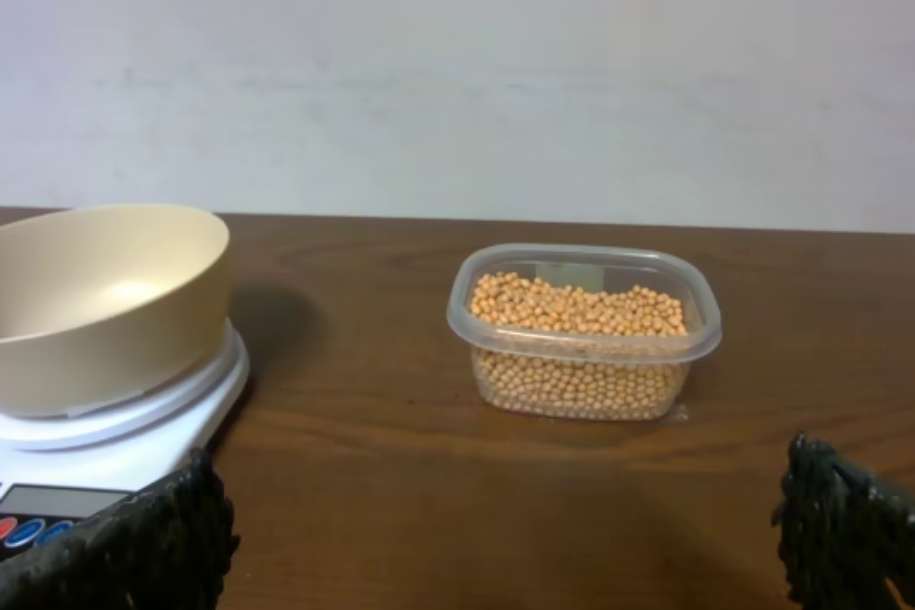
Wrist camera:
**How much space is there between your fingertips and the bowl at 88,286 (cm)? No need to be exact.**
39 centimeters

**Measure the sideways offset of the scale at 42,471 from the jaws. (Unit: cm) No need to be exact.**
23 centimeters left

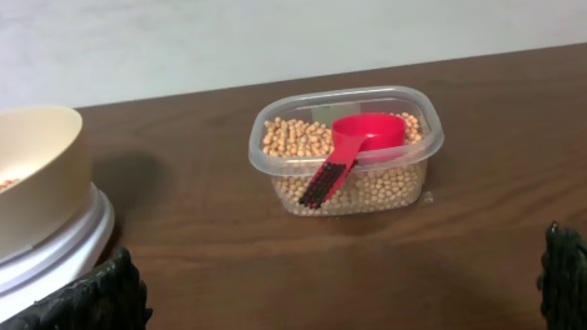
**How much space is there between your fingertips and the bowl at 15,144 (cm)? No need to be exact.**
41 centimeters

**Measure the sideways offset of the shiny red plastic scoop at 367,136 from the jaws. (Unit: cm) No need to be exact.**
3 centimeters right

